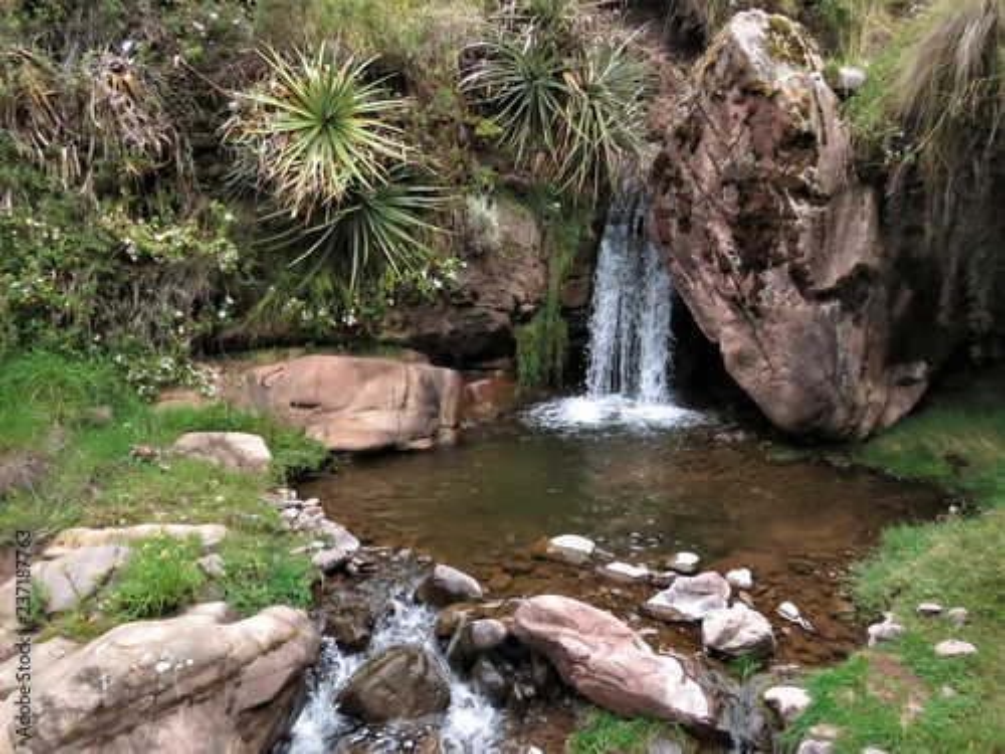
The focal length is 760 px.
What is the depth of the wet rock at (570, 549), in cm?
496.5
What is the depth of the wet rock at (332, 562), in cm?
472.7
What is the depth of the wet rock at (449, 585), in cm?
445.3
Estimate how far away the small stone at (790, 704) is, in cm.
352.0
